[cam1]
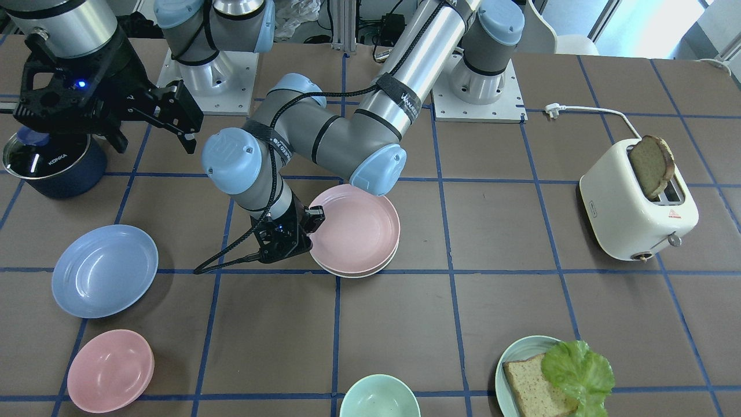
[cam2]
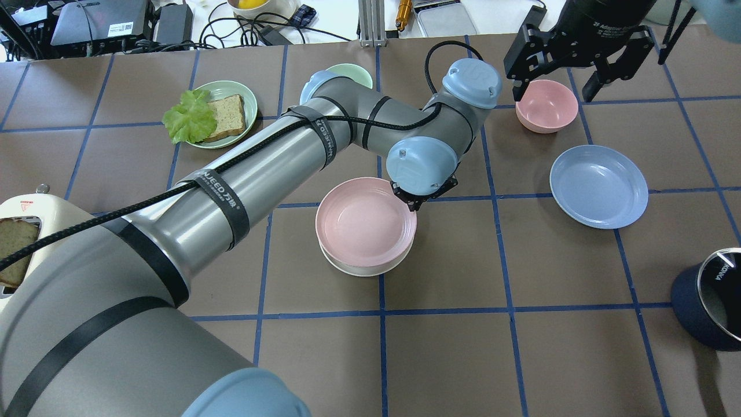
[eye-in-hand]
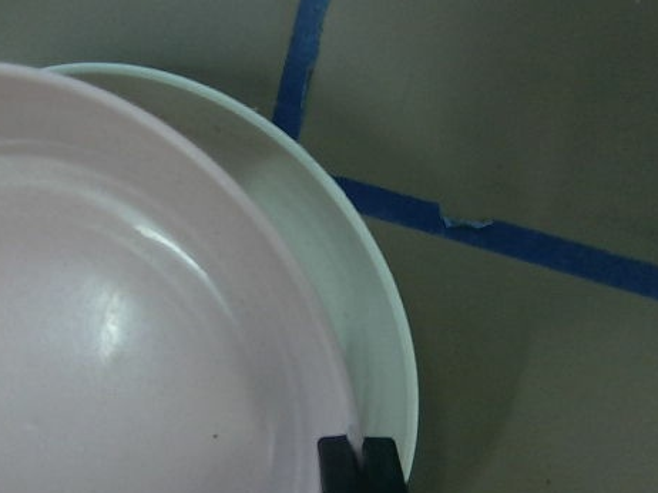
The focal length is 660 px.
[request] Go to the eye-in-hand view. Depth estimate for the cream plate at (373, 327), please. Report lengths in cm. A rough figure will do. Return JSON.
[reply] {"answer_cm": 20}
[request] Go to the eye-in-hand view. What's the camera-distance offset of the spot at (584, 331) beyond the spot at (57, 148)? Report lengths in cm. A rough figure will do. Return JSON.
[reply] {"answer_cm": 4}
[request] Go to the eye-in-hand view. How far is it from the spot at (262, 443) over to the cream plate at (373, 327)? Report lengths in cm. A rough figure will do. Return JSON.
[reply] {"answer_cm": 5}
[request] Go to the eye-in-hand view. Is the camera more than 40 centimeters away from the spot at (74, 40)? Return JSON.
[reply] {"answer": false}
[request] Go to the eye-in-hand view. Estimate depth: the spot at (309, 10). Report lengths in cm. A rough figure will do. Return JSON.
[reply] {"answer_cm": 20}
